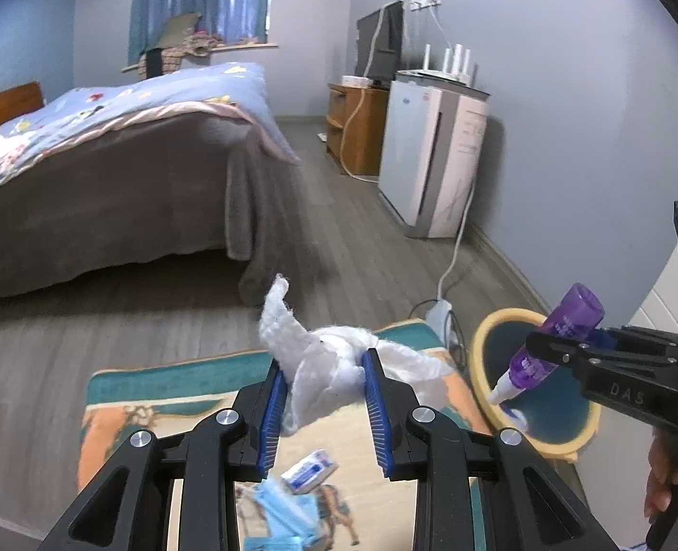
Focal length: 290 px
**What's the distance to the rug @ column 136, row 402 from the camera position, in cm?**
28.1 cm.

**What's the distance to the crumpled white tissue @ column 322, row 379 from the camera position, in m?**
0.109 m.

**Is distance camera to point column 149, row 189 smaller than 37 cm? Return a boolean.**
False

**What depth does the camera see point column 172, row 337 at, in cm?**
64.7 cm.

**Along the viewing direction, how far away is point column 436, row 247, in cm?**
107.1 cm.

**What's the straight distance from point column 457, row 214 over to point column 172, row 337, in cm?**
105.4 cm.

